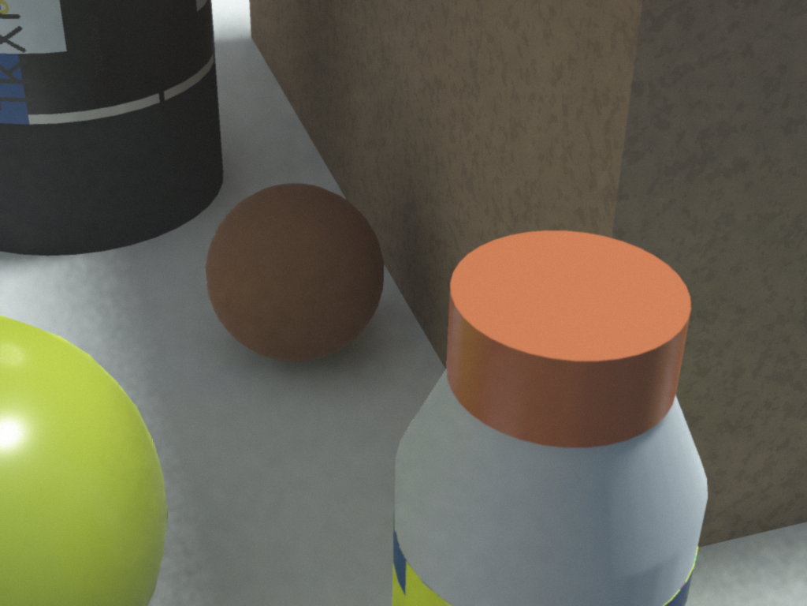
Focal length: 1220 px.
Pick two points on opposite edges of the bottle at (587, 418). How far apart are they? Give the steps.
Physical size ≈ 3.6 cm
Endpoints: (414, 418), (684, 418)
Size in pixels = 684 - 414 = 270 px
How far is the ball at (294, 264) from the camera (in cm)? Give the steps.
Physical size ≈ 4.1 cm
Endpoints: (294, 183), (294, 360)
Size in pixels = 360 - 183 = 177 px
Distance = focal length × physical size / size in pixels = 1220 × 4.1 / 177 = 28.3 cm
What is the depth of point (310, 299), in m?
0.275
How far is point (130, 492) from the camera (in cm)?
19.3
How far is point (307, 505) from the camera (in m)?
0.259
